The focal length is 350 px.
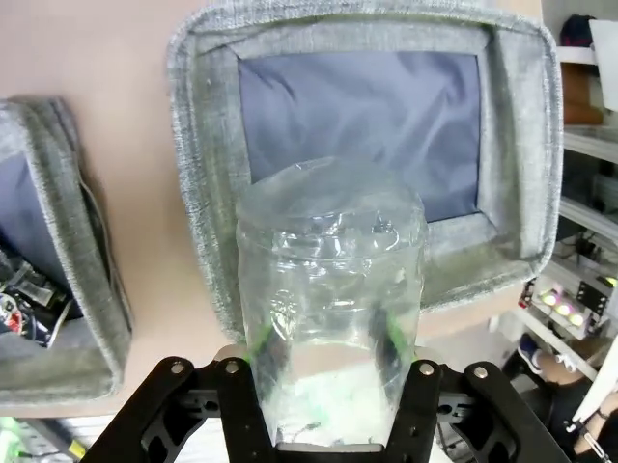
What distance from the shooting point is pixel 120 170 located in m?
0.234

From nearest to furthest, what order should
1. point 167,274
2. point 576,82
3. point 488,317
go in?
point 167,274 → point 488,317 → point 576,82

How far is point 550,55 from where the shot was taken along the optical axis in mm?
209

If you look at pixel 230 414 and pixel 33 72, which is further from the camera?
pixel 33 72

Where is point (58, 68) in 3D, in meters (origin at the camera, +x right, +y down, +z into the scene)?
(-0.189, -0.125, 0.189)

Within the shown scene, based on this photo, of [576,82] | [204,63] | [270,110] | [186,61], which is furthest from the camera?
[576,82]

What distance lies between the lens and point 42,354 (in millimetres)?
259

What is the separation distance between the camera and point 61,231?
174 mm

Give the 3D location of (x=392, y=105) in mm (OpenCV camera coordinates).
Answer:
(64, -105, 264)

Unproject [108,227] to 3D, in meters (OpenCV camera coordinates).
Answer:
(-0.162, -0.007, 0.247)

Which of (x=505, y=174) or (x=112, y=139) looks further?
(x=505, y=174)

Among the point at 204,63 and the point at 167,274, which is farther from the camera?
the point at 167,274

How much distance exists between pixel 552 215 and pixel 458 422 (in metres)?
0.239

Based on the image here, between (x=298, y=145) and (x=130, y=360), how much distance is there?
0.846 ft

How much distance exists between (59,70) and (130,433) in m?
0.253

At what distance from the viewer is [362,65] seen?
0.246 m

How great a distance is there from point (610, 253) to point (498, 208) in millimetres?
1733

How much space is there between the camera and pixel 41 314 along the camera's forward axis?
211 mm

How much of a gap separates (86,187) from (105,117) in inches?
2.12

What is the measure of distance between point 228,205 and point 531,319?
1.693 meters

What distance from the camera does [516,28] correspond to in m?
0.207

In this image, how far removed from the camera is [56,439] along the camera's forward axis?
0.450 m

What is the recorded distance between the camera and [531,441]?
71 mm
